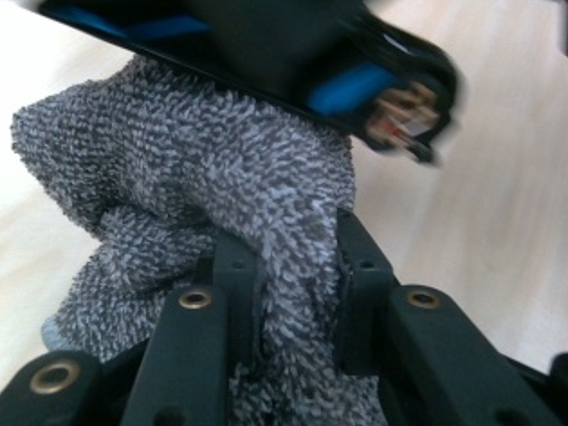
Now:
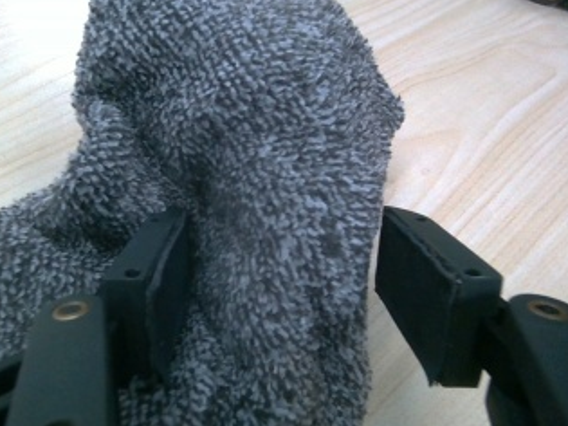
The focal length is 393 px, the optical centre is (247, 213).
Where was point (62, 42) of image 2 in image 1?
out of view
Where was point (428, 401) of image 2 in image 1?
out of view
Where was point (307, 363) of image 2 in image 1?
moved
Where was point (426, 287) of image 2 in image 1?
on the gripper
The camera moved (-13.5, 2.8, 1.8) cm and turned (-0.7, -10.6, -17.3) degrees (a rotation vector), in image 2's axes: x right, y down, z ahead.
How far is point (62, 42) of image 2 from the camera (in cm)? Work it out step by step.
In image 1: out of view, so can't triangulate
Depth by eye ≈ 17.4 cm
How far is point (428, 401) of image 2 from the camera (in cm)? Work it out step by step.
In image 1: out of view, so can't triangulate
Depth by eye ≈ 11.2 cm
